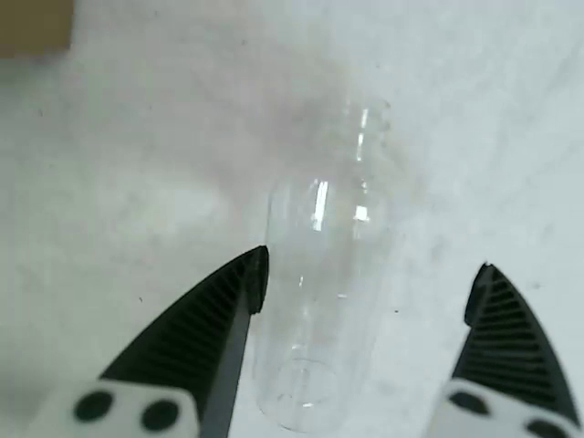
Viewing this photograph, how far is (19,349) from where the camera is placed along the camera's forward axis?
0.193 metres

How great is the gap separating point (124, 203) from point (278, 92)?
0.076m

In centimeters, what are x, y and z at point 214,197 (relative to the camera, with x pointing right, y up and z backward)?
(-3.4, 0.9, -16.5)

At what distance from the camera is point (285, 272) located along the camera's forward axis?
17.4 centimetres

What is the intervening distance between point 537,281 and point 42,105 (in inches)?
8.17

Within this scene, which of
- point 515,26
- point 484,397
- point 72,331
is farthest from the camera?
point 72,331

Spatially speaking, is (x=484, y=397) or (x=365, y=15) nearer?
(x=484, y=397)

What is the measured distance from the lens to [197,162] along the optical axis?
160 mm

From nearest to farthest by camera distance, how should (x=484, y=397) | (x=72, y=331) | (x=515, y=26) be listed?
1. (x=484, y=397)
2. (x=515, y=26)
3. (x=72, y=331)

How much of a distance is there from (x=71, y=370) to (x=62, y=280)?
0.157ft

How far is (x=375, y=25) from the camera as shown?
0.140 metres

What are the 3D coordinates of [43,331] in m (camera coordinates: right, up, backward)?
(-0.117, -0.052, -0.190)

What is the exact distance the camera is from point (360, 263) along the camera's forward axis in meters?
0.173

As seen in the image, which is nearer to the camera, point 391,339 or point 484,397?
point 484,397

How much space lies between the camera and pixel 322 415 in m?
0.202

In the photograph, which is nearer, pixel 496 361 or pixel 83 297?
pixel 496 361

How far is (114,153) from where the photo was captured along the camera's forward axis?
160mm

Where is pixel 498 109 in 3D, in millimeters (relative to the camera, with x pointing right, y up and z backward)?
(72, 39, -149)

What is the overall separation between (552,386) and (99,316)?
0.576 feet

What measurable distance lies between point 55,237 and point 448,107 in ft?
0.541

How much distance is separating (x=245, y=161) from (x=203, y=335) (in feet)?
0.264

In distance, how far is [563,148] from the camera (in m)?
0.152

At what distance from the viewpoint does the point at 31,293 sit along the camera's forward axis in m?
0.182
